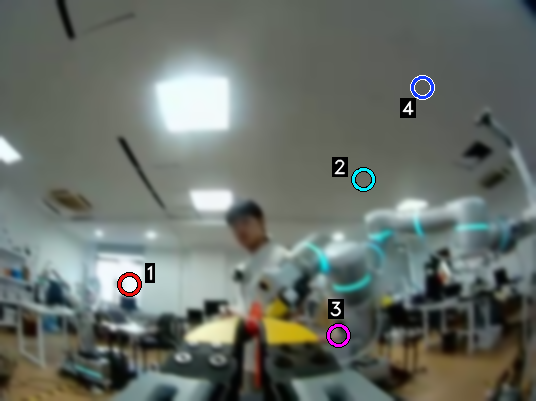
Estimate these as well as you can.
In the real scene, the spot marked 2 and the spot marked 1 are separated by 17.9 ft, point to point.
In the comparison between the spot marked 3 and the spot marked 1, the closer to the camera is the spot marked 3.
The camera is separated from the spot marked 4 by 5.0 ft.
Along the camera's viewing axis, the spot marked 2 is 9.9 ft out.
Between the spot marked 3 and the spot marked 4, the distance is 7.6 ft.
